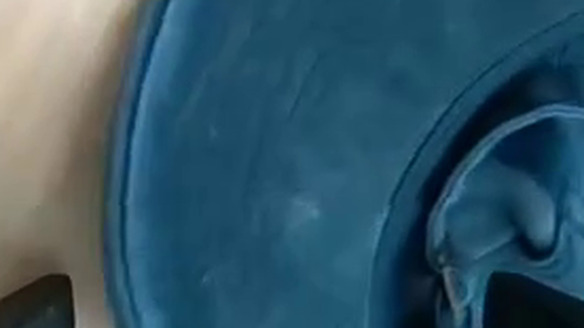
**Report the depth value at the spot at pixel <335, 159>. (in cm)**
roughly 13.1 cm

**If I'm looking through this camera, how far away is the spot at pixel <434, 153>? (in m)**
roughly 0.151 m

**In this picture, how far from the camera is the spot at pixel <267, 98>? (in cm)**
roughly 11.3 cm

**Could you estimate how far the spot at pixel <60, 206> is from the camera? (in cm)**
roughly 10.5 cm

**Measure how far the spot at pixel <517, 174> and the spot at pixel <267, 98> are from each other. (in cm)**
roughly 8.9 cm

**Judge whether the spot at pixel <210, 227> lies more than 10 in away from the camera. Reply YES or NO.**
NO

